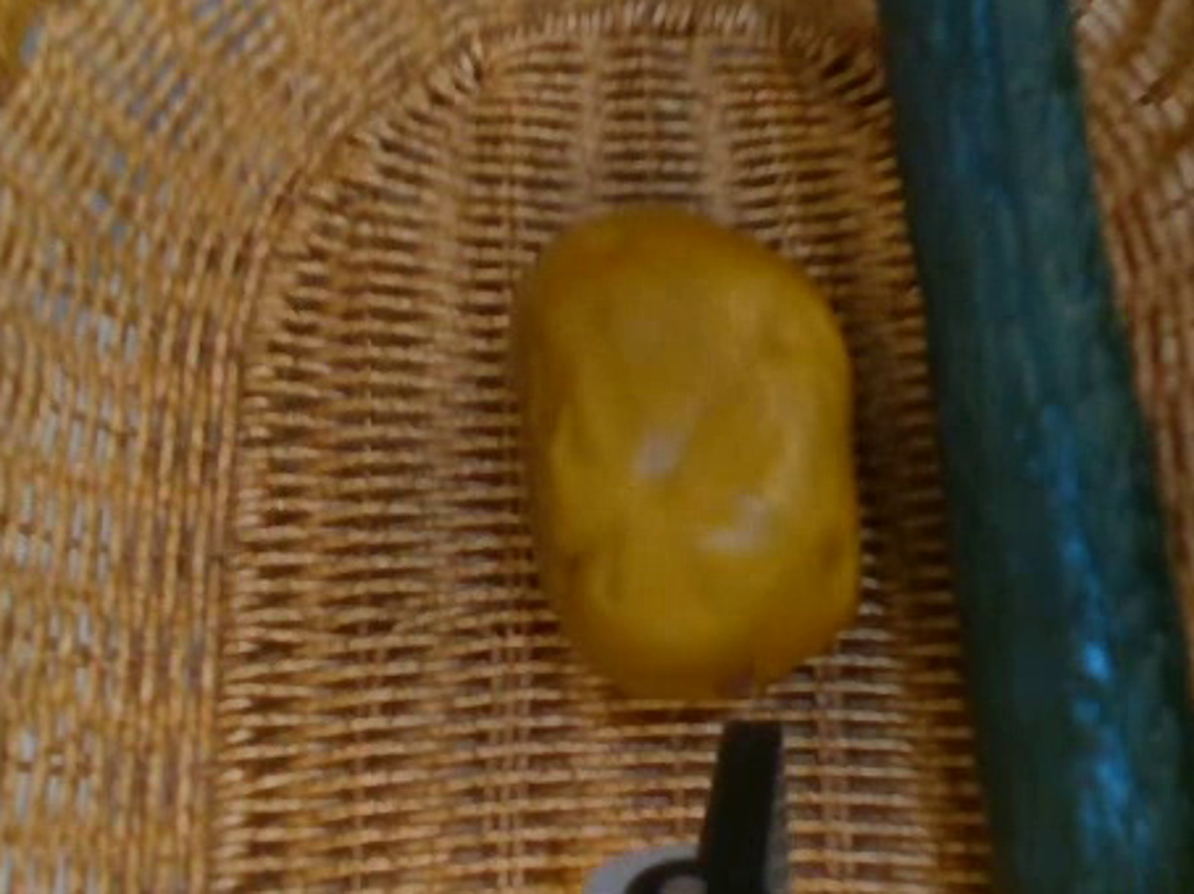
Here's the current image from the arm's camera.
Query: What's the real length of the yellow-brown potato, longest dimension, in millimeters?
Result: Approximately 90 millimetres
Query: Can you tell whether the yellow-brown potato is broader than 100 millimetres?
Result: Nope
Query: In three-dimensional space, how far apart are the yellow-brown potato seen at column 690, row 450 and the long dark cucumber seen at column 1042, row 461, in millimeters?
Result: Approximately 60 millimetres
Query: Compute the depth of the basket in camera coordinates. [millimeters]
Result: Approximately 305 millimetres
